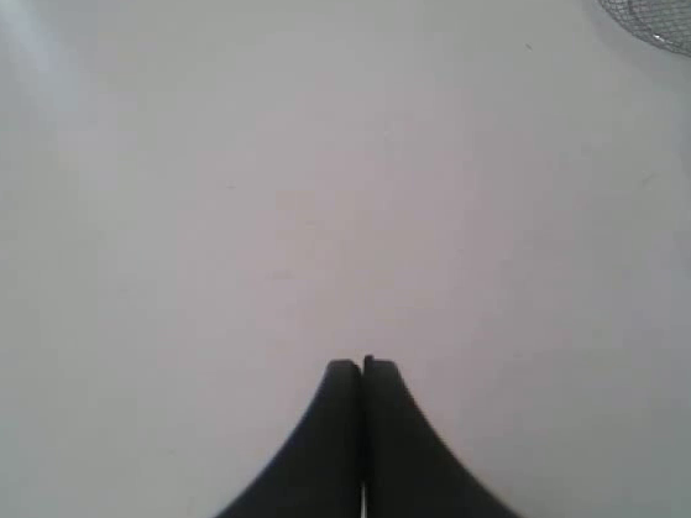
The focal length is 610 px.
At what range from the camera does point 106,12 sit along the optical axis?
1.446 ft

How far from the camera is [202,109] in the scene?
361 mm

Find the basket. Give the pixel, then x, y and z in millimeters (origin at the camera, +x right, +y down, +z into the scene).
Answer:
(689, 21), at (174, -120, 306)

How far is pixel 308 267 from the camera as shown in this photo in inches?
10.94

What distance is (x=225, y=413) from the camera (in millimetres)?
235

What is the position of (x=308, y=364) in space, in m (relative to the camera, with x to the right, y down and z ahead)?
(-0.015, 0.042, 0.246)

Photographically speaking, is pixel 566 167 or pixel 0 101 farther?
pixel 0 101

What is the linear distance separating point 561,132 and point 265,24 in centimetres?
21.4

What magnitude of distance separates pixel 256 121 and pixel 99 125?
0.093 m

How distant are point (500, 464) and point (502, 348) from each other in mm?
47

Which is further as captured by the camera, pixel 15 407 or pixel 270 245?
pixel 270 245

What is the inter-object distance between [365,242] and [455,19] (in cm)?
19.8

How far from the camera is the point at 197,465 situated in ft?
0.733

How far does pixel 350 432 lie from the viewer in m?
0.089

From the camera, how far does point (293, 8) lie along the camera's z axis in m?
0.422

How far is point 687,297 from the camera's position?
0.832ft

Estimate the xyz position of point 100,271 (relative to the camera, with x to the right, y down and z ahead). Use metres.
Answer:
(-0.114, 0.006, 0.286)

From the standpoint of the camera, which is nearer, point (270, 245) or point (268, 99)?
point (270, 245)
